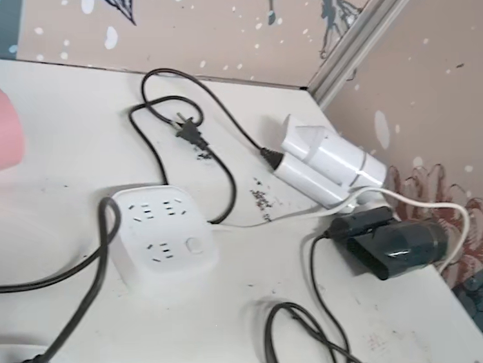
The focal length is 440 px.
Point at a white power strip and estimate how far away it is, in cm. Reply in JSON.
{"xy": [166, 252], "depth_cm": 39.5}
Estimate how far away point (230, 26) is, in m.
0.66
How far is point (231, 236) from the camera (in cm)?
49.5
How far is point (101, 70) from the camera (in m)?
0.55
